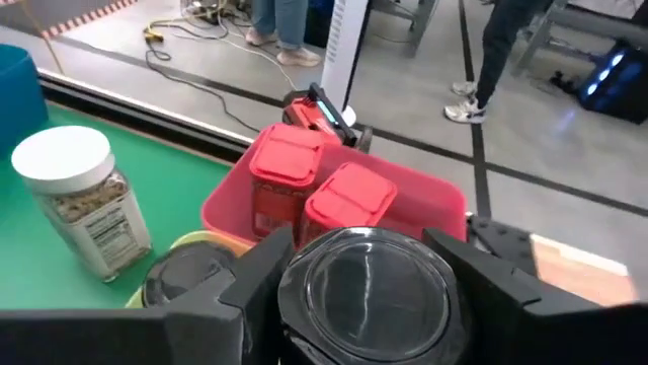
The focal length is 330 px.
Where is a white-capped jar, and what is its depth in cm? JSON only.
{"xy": [64, 157], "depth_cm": 18.3}
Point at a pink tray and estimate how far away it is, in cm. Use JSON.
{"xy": [428, 206], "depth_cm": 29.8}
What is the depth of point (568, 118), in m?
2.403
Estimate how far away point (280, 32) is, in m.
2.093
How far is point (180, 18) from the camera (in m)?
2.390
